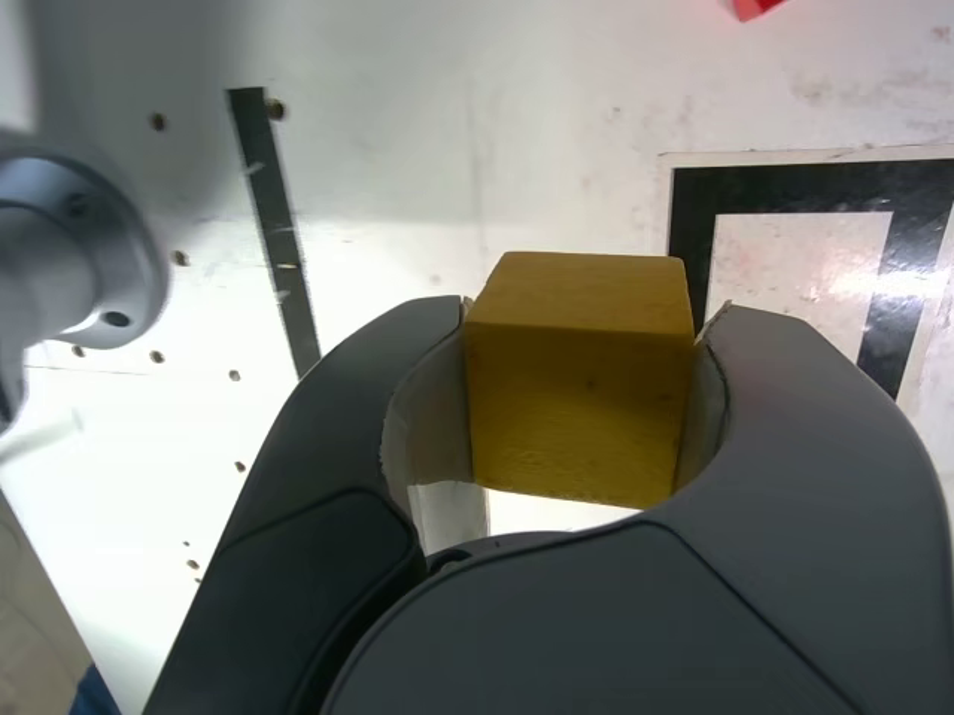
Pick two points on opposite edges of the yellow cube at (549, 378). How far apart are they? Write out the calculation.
True size ≈ 3.8 cm
Opposite edges: (467, 376), (687, 383)
Apparent size = sqrt((687 - 467)^2 + (383 - 376)^2) = 220 px
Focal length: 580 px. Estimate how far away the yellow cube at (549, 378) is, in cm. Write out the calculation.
Distance from the camera = focal length * true size / apparent size = 580 * 3.8 / 220 = 10.0 cm
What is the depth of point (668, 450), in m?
0.105
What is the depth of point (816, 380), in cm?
8.0
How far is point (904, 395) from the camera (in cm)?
24.2
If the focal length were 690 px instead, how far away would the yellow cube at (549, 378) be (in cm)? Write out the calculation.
Distance from the camera = focal length * true size / apparent size = 690 * 3.8 / 220 = 11.9 cm
